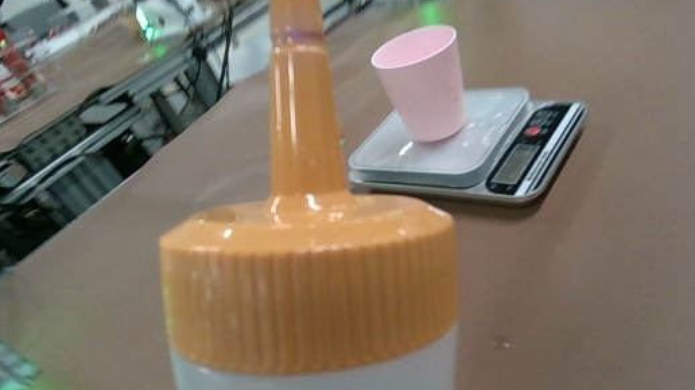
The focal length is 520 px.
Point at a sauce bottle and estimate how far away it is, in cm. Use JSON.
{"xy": [314, 375], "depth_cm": 7.7}
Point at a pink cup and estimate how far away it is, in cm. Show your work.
Pixel: (422, 82)
Edges: (412, 31), (427, 141)
Size in the image = √((427 - 412)² + (141 - 31)²) = 111 px
Physical size ≈ 10.2 cm
Depth = focal length × physical size / size in the image = 520 × 10.2 / 111 = 47.8 cm
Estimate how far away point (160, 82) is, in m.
1.465
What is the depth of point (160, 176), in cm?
74.9
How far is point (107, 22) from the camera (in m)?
2.189
